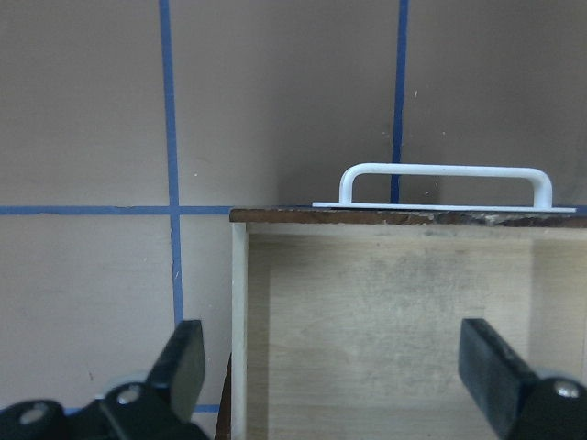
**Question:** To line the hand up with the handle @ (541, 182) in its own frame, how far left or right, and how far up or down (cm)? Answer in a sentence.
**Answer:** Move the gripper 17.1 cm right and 3.0 cm up.

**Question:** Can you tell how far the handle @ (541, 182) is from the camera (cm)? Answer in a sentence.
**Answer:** That's 33.1 cm.

